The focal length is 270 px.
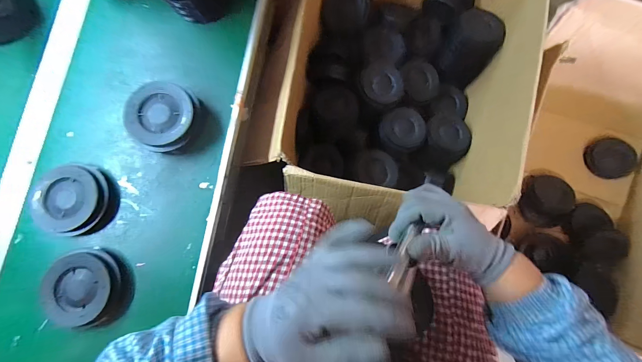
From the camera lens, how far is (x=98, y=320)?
422 millimetres

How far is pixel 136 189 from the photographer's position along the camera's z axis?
1.573ft

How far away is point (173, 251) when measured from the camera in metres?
0.47

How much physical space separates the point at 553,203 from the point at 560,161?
253 mm

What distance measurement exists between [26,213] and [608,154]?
1.40 m

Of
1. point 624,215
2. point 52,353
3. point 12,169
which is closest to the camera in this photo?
point 52,353

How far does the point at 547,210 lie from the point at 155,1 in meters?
1.15

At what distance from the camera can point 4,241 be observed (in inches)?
18.24

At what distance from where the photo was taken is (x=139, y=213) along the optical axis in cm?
47.2

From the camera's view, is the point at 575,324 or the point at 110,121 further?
the point at 110,121

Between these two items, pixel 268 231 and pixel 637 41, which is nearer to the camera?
pixel 268 231

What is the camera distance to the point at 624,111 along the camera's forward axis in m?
0.81

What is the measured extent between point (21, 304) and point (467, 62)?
108.7 centimetres

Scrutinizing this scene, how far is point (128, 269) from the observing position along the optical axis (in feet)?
1.50

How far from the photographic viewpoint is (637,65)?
2.362 feet

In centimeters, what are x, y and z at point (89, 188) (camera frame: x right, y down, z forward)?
(-38.6, 1.3, 45.5)

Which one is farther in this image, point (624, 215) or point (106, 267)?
point (624, 215)

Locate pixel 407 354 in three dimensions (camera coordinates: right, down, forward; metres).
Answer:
(0.111, 0.222, 0.349)

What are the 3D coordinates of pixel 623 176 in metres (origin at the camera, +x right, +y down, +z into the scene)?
(0.887, -0.014, 0.800)

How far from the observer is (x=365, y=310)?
0.20 m

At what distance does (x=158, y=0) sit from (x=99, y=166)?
357 mm

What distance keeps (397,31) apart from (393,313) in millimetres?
735

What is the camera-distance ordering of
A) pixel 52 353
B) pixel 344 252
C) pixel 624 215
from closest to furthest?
1. pixel 344 252
2. pixel 52 353
3. pixel 624 215
